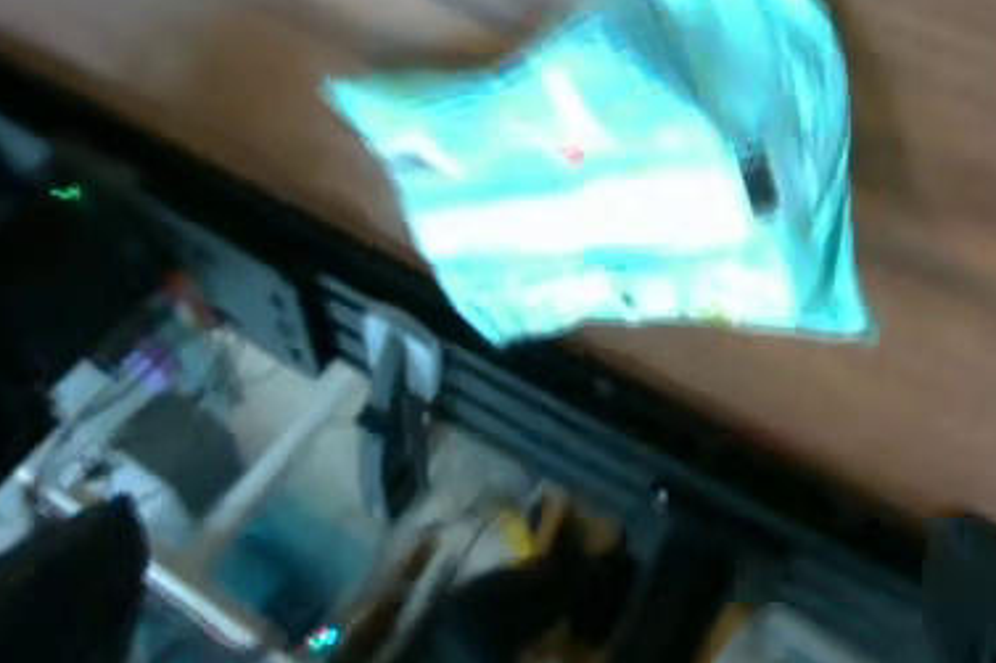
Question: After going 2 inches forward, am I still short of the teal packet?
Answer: Yes.

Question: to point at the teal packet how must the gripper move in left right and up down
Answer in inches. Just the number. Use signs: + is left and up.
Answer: [-0.6, 0.6]

